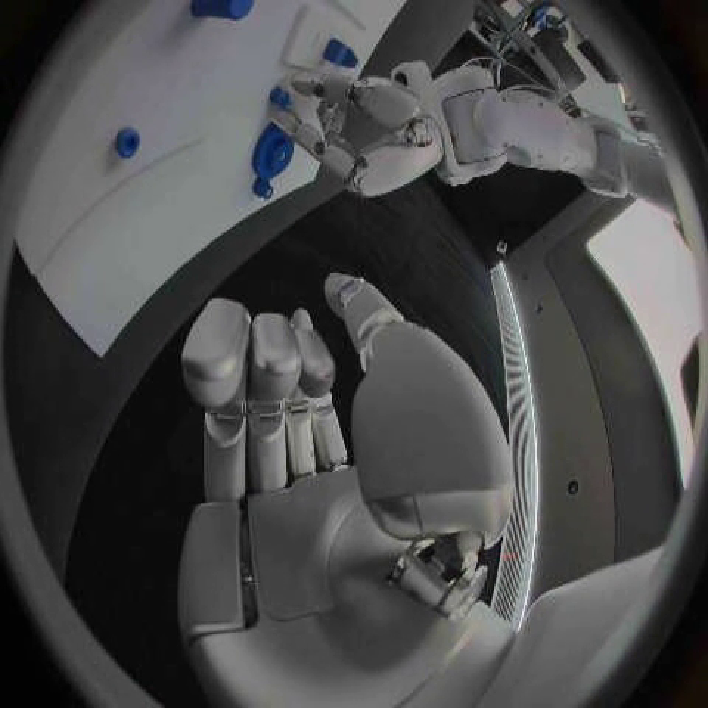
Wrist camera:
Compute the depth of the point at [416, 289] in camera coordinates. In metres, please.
~1.152 metres

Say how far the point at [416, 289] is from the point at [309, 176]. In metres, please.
~0.976 metres

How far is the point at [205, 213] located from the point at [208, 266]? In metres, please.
~0.096 metres

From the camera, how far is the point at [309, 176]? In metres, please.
~0.309 metres

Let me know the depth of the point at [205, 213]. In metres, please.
~0.156 metres

